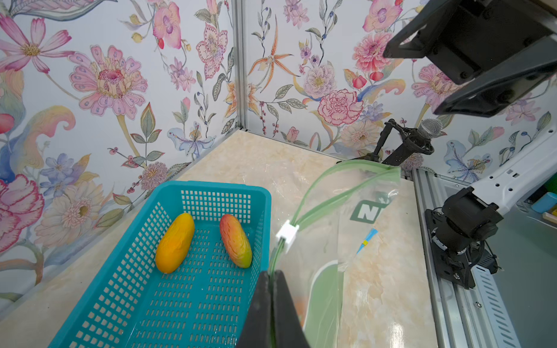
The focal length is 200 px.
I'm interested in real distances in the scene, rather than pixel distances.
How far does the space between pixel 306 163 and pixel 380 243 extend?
0.334 m

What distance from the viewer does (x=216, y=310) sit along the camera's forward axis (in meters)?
0.371

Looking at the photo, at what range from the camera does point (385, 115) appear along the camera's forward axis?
2.328 ft

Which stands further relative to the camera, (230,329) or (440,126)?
(440,126)

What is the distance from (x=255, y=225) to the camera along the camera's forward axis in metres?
0.499

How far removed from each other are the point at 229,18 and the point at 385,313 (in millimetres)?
907

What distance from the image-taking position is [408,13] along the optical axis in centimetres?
55.1

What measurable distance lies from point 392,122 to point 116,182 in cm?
74.9

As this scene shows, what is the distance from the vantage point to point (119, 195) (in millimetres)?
504

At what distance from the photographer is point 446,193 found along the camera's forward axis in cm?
68.2

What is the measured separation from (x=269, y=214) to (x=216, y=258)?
154 mm

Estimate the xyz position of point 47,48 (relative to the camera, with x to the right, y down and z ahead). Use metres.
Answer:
(-0.380, -0.193, 0.314)

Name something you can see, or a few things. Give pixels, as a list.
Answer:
- white slider (287,235)

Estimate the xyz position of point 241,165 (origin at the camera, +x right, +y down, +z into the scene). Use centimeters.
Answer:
(-13.1, -2.8, 69.9)

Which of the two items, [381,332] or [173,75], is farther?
[173,75]

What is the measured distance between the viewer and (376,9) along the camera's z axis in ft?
1.874

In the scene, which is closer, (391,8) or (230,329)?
(230,329)

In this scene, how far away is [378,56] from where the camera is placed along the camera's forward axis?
0.629 meters
